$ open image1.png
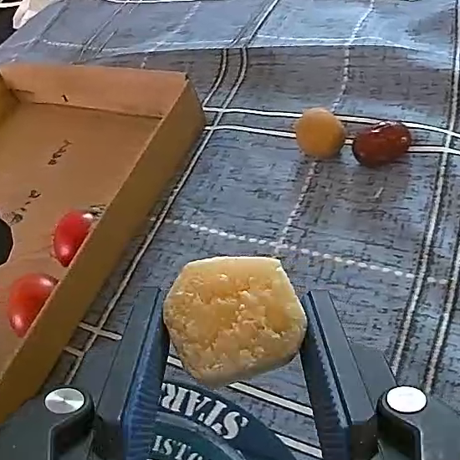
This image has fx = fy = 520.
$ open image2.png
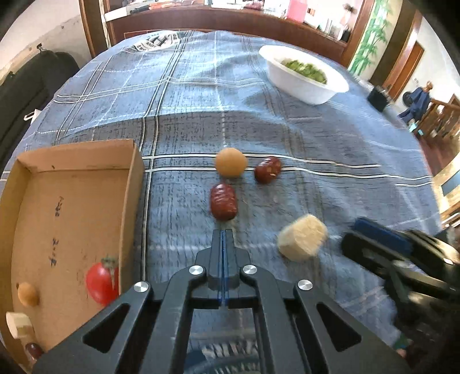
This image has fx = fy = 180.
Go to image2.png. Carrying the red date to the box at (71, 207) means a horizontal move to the left in the frame.
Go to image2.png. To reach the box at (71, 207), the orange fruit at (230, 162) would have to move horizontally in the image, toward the left.
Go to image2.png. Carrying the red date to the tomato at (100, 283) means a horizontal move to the left in the frame.
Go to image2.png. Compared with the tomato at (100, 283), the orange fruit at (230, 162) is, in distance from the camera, farther.
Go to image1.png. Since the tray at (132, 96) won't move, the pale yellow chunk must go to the left in the image to meet it.
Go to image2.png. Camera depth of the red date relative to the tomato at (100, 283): farther.
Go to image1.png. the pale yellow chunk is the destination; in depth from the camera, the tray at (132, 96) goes closer
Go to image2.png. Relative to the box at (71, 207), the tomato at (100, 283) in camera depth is closer.
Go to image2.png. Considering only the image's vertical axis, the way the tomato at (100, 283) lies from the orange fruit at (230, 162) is down.
